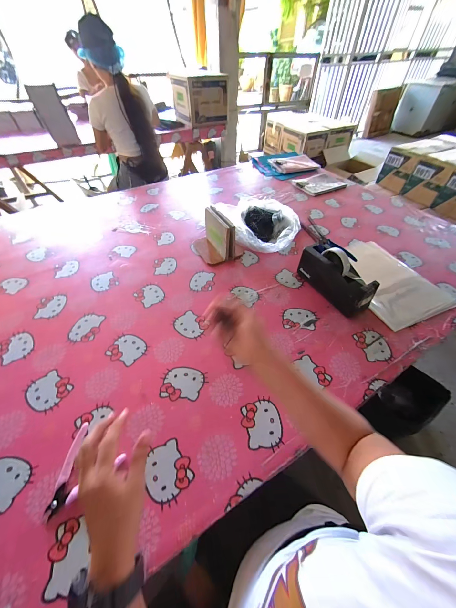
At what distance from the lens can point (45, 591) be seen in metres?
0.290

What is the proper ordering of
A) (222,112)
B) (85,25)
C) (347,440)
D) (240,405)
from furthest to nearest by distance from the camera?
(222,112) > (85,25) > (240,405) > (347,440)

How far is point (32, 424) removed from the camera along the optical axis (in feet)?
1.365

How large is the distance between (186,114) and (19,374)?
2.206m

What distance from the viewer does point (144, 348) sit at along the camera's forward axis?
1.694ft

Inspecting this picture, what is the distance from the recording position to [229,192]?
1043 millimetres

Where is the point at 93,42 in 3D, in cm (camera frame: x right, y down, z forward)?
(-65.0, -126.5, 107.7)

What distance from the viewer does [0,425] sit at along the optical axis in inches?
16.30

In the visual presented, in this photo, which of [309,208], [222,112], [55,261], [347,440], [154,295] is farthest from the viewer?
[222,112]

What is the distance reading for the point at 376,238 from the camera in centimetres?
81.2

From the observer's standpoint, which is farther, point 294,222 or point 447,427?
point 447,427

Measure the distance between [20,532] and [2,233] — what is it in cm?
94.7

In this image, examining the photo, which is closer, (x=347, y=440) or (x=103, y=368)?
(x=347, y=440)

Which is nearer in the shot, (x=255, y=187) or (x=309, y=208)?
(x=309, y=208)

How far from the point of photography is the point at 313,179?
109.7 centimetres

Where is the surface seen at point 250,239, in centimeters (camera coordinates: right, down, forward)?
(7.2, -20.7, 71.9)

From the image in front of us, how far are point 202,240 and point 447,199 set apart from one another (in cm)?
198.6

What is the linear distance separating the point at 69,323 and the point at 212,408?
0.419 meters

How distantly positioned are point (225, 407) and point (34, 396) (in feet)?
1.257

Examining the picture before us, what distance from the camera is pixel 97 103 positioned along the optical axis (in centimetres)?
121.8

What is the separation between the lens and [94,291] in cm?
62.7

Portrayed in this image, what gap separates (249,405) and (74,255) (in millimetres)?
720

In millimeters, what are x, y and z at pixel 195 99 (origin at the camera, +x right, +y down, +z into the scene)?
(-244, -1526, 1655)
